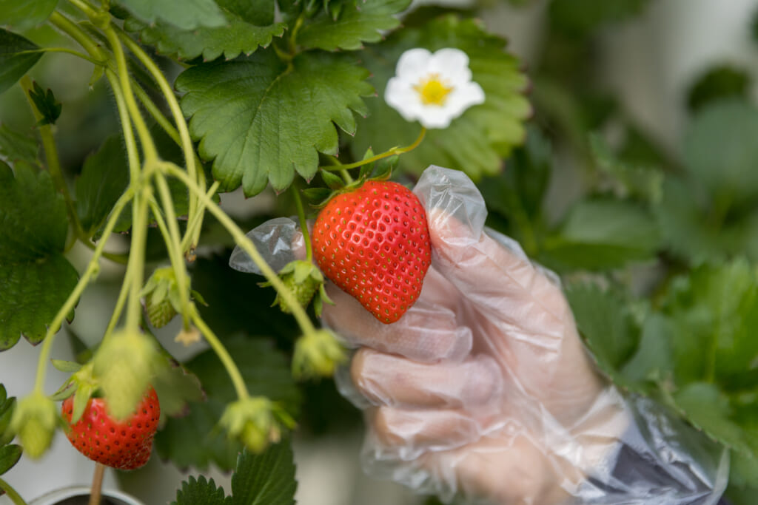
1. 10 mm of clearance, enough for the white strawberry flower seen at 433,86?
no
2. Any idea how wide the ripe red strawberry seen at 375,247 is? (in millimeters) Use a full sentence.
The real width of the ripe red strawberry seen at 375,247 is roughly 36 mm.
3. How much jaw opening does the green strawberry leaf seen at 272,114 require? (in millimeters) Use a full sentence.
The green strawberry leaf seen at 272,114 measures 61 mm across.
